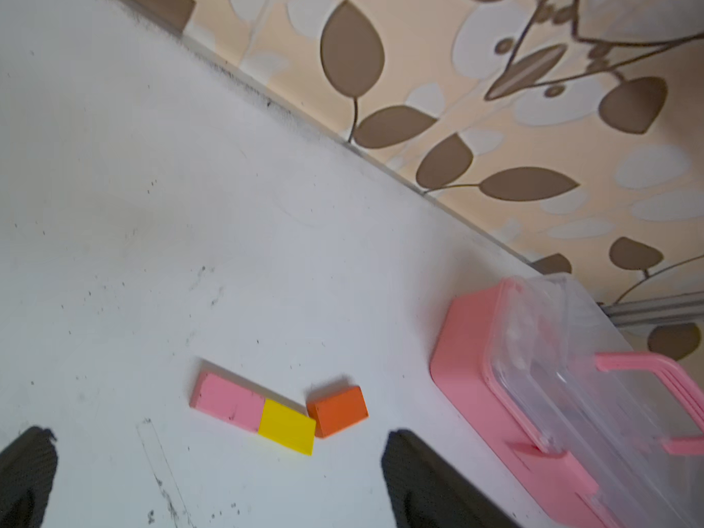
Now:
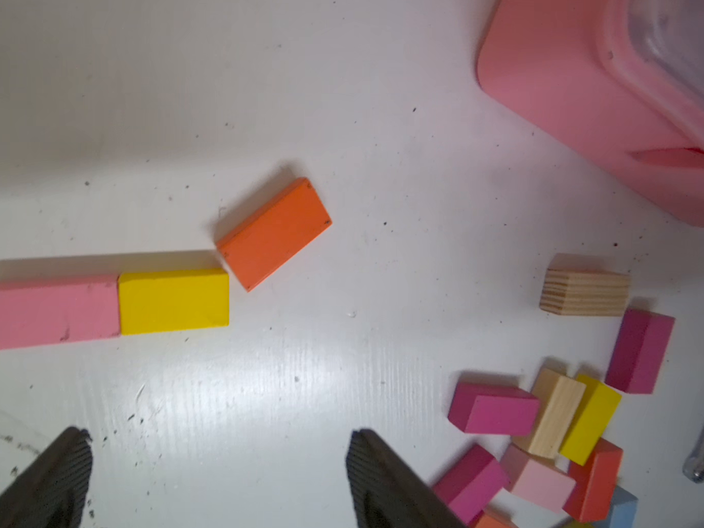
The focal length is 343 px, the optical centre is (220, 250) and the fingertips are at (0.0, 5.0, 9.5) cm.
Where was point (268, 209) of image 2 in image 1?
[340, 394]
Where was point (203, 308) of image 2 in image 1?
[300, 437]
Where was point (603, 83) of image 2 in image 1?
[487, 394]
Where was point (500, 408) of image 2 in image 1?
out of view
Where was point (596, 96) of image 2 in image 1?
[485, 403]
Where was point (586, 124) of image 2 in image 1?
[483, 419]
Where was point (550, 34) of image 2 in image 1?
[462, 363]
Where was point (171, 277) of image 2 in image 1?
[290, 409]
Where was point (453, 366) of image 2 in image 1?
out of view
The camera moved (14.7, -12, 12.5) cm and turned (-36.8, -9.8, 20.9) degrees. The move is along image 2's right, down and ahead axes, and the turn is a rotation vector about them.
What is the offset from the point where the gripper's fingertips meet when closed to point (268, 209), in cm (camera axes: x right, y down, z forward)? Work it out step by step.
In image 1: (340, 394)
Lens distortion: small
Corrected for the turn = (340, 394) rotated by (36.8, 9.8, -20.9) degrees = (415, 103)
Shift in x = 415 − 268 = 147 px
Pixels from centre = 415 − 220 = 195 px
Depth = (focal length × move right − pixels from centre × move ahead) / shift = (343 × 14.7 − 195 × 12.5) / 147 = (5042.1 − 2437.5) / 147 = 2604.6 / 147 = 17.7 cm
Right of the camera = (x − centre x) × depth / focal length = (268 − 220) × 17.7 / 343 = 2.5 cm
Down from the camera = (y − centre y) × depth / focal length = (209 − 250) × 17.7 / 343 = -2.1 cm
From the fingertips = (right, down, depth) − fingertips = (2.5, -2.1, 17.7) − (0.0, 5.0, 9.5) = (2.5, -7.1, 8.2) cm
Would the fingertips close on that exact spot? no
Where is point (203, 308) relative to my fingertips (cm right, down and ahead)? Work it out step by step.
In image 1: (300, 437)
Lens distortion: small
Corrected for the turn = (300, 437) rotated by (36.8, 9.8, -20.9) degrees = (376, 159)
Shift in x = 376 − 203 = 173 px
Pixels from centre = 376 − 220 = 156 px
Depth = (focal length × move right − pixels from centre × move ahead) / shift = (343 × 14.7 − 156 × 12.5) / 173 = (5042.1 − 1950) / 173 = 3092.1 / 173 = 17.9 cm
Right of the camera ≈ -0.9 cm
Down from the camera ≈ 2.8 cm
From the fingertips = (right, down, depth) − fingertips = (-0.9, 2.8, 17.9) − (0.0, 5.0, 9.5) = (-0.9, -2.2, 8.4) cm
Would the fingertips close on that exact spot? no
